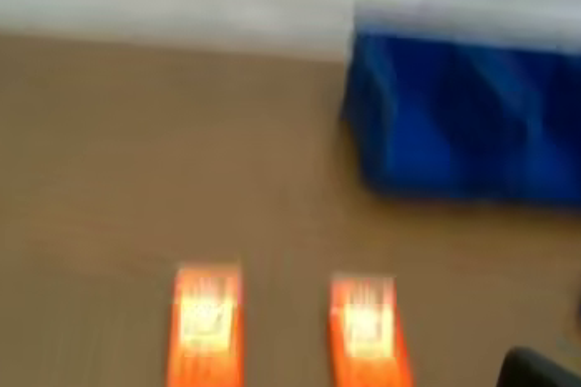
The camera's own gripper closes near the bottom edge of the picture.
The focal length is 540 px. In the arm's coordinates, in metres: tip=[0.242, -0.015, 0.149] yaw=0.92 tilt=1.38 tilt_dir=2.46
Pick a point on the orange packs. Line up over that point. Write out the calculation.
Orange packs: at (206, 334)
Where the gripper would land: below the image
Gap right in the image ≈ -0.001 m
Gap up in the image ≈ 0.117 m
Image right, in the arm's axes = (cos(yaw), sin(yaw)) = (cos(0.92), sin(0.92)) = (0.606, 0.796)
Image up, in the arm's axes = (-sin(yaw), cos(yaw)) = (-0.796, 0.606)
Move = gap right × image right + gap up × image up = -0.001 × (0.606, 0.796) + 0.117 × (-0.796, 0.606) = (-0.094, 0.070) m
New position = tip + move = (0.242, -0.015) + (-0.094, 0.070) = (0.148, 0.055) m
Length of the move = √((-0.094)² + 0.070²) = 0.117 m
Lined up to begin with (within 0.02 m)? 0.117 ≥ 0.02, so no
